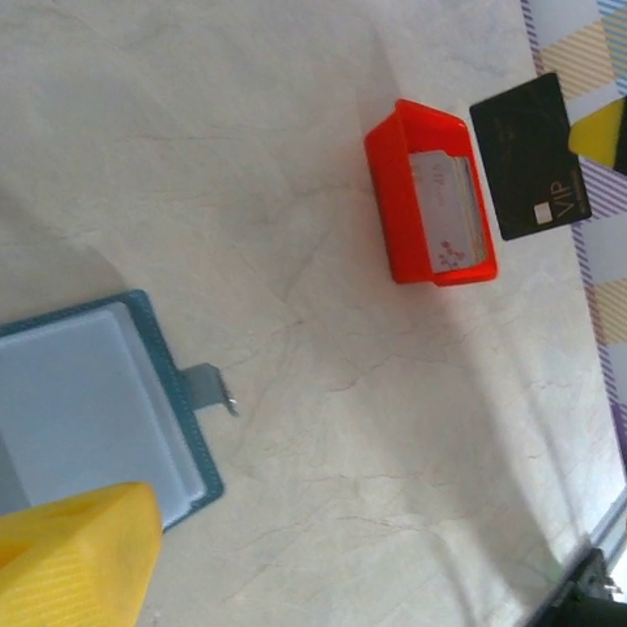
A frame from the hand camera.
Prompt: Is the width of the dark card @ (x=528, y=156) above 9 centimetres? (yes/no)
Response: No

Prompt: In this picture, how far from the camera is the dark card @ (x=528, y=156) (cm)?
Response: 30.0 centimetres

